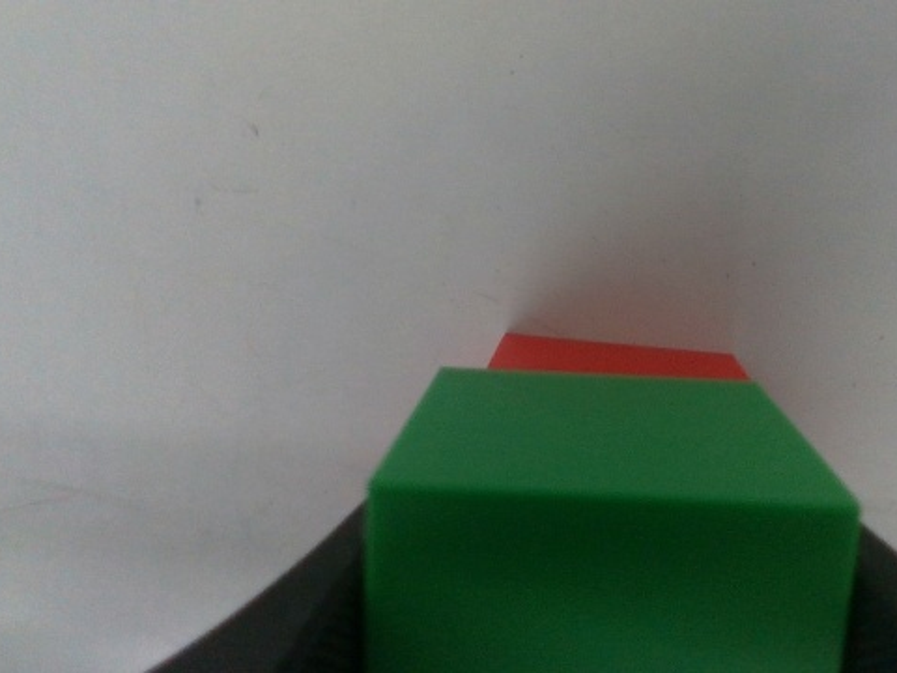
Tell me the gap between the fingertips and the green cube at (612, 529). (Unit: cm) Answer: 4.1 cm
